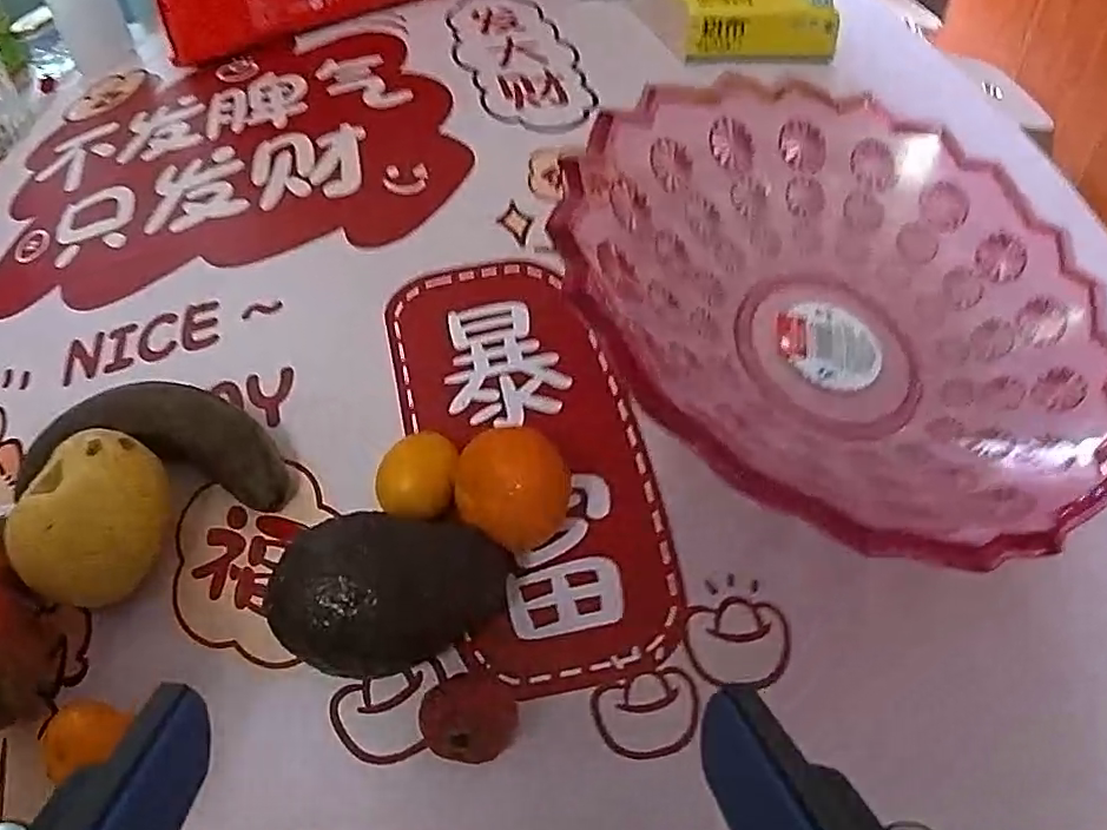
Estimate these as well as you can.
- Actual length of the dark avocado seen at column 370, row 597, please. Measure in centimetres.
= 7.8
- So how far away from us is the pink fruit bowl in this picture (centimetres)?
= 31.4
- width of the dark avocado seen at column 370, row 597 (centimetres)?
= 5.3
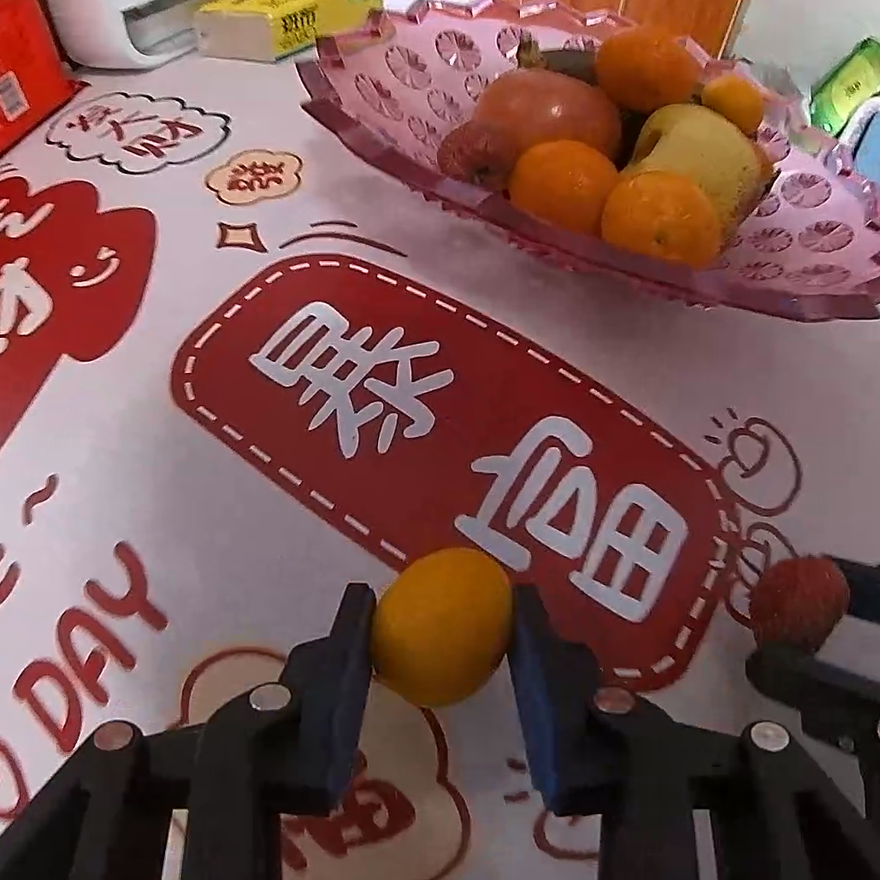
- So how far away from us is the yellow fruit seen at column 442, row 623 in this picture (centimetres)?
= 10.2
- width of the yellow fruit seen at column 442, row 623 (centimetres)?
= 2.9
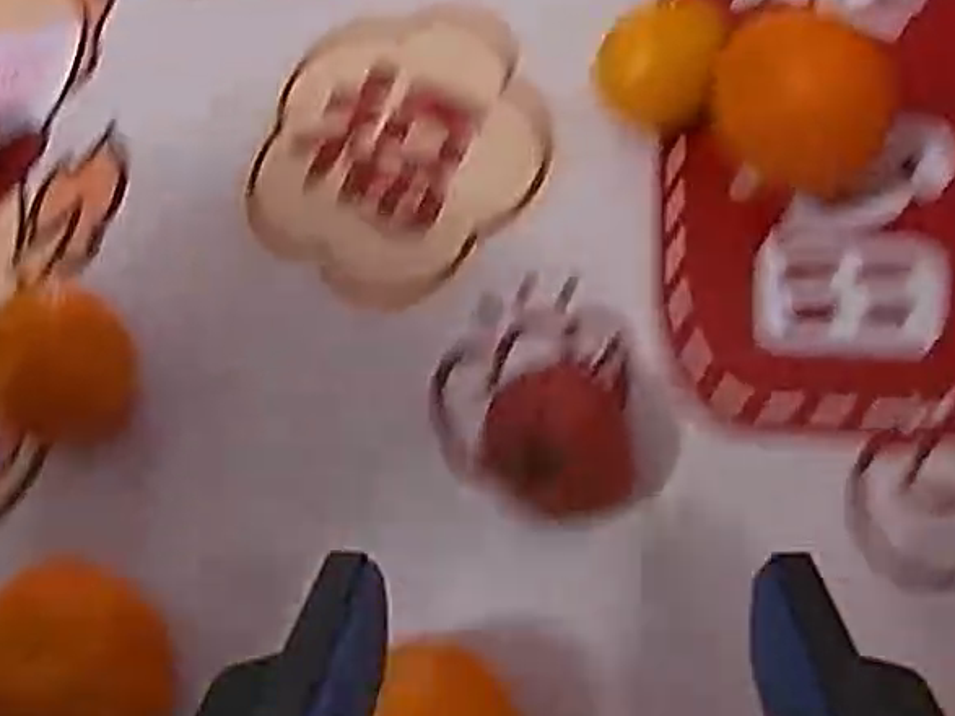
- So how far away from us is the red fruit seen at column 558, row 449 in this picture (centimetres)?
= 18.5
- width of the red fruit seen at column 558, row 449 (centimetres)?
= 2.9
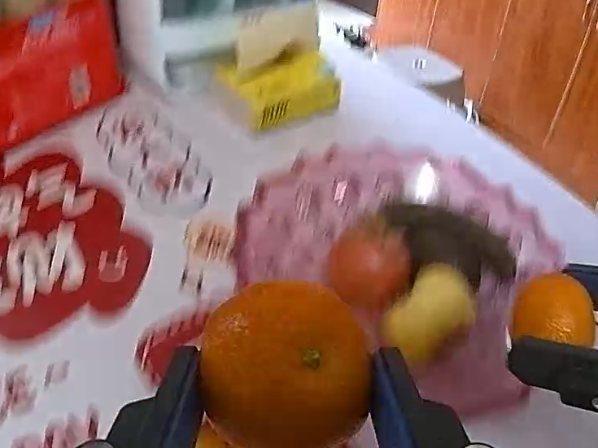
- So how far away from us is the yellow tissue box seen at column 298, row 89 in this picture (centimetres)?
= 57.4
